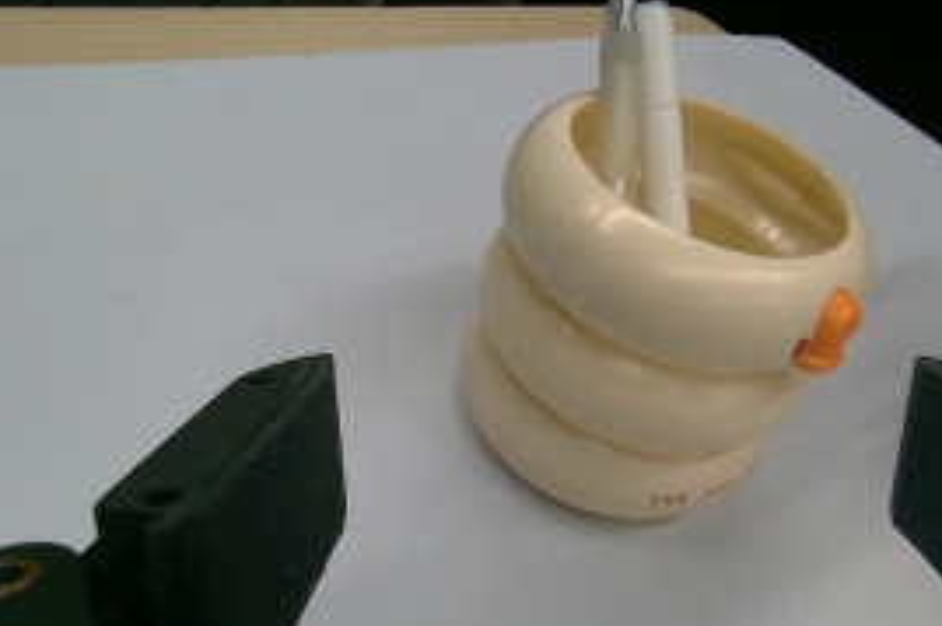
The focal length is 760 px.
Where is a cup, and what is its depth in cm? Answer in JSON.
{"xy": [656, 333], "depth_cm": 17.8}
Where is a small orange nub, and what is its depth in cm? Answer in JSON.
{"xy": [821, 351], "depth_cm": 18.4}
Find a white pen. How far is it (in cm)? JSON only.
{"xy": [660, 138], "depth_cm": 21.3}
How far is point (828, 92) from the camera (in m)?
0.547
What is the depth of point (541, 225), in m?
0.183
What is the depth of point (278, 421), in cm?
8.4
